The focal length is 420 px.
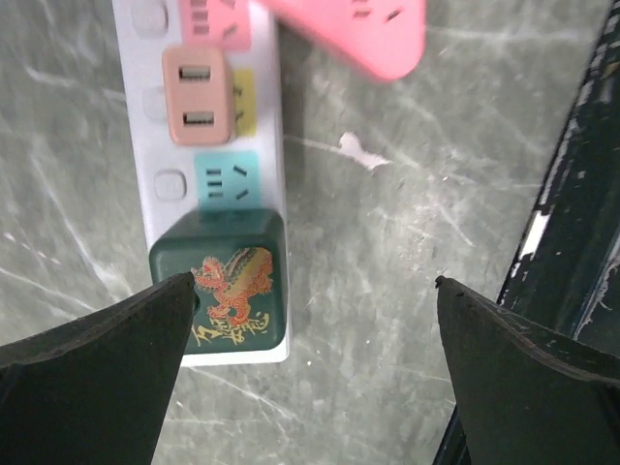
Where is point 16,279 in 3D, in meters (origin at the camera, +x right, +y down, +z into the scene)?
(-0.190, 0.031, 0.278)

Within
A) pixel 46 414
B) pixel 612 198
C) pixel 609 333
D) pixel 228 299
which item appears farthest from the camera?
pixel 609 333

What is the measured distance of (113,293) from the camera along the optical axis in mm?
282

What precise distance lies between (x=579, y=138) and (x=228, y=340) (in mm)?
243

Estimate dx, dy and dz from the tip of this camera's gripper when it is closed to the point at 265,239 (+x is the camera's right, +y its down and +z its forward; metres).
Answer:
(-0.021, -0.015, 0.034)

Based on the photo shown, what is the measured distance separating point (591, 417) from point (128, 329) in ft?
0.32

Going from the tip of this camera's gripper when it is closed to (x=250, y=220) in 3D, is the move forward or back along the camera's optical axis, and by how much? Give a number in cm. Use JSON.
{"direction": "forward", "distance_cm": 5.7}

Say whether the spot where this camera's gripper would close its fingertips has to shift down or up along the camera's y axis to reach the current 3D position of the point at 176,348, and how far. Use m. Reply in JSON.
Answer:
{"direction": "down", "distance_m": 0.018}

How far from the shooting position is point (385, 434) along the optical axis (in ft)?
1.04

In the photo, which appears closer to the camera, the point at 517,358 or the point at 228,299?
the point at 517,358

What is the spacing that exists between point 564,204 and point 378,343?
15.7cm

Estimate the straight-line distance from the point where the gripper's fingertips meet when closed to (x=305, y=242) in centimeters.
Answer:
12.5

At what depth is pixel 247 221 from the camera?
0.21 metres

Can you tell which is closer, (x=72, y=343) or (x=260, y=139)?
(x=72, y=343)

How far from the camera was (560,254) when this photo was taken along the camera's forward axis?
0.28m

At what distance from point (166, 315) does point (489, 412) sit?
92 millimetres

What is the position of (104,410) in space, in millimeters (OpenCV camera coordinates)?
(-45, 39, 93)

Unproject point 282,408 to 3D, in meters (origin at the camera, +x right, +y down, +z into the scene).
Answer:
(-0.020, 0.130, 0.309)

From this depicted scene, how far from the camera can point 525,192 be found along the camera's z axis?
0.27 meters

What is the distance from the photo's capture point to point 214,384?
0.30 m

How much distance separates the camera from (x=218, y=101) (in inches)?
7.00

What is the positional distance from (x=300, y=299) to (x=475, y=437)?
0.18 meters

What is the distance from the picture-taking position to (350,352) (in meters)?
0.30

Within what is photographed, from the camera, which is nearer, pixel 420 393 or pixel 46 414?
pixel 46 414

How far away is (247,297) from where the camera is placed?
18.7cm

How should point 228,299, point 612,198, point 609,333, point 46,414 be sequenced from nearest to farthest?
point 46,414 → point 228,299 → point 612,198 → point 609,333

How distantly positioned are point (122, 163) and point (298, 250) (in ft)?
0.39
